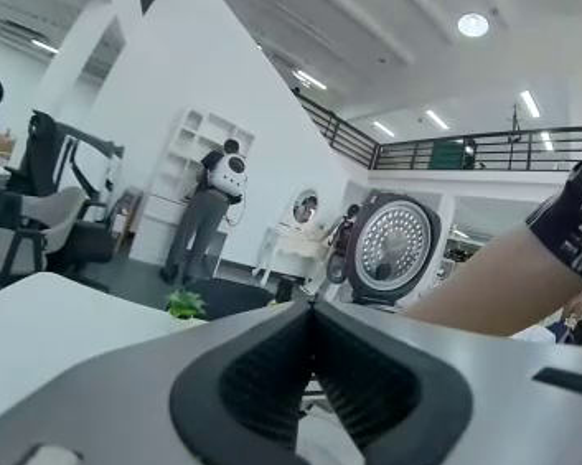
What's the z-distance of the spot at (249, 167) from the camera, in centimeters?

338.4 centimeters.

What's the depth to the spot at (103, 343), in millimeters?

389 millimeters.

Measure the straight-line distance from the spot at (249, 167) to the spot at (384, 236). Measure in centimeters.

304.6 centimeters.

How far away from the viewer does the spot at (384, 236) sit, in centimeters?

59.8 centimeters.

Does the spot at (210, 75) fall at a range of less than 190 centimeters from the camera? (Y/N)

N.

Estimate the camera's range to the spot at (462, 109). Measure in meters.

5.562 meters.

